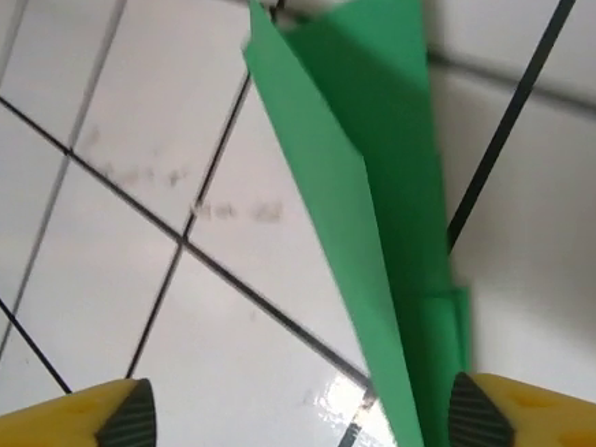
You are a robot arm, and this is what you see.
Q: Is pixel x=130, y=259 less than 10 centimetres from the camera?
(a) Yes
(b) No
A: (b) No
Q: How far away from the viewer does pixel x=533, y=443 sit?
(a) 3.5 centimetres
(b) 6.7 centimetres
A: (b) 6.7 centimetres
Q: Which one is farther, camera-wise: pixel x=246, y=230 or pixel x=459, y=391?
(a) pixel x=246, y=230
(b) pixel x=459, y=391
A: (a) pixel x=246, y=230
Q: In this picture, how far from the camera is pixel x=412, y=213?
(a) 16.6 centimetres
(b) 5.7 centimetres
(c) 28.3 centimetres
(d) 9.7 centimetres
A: (a) 16.6 centimetres
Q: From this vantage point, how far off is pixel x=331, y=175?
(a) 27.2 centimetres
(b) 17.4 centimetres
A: (b) 17.4 centimetres
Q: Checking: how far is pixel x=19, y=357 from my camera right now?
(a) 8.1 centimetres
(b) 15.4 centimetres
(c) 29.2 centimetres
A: (c) 29.2 centimetres
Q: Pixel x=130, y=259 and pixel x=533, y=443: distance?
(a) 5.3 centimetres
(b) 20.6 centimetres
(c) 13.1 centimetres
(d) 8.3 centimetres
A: (b) 20.6 centimetres
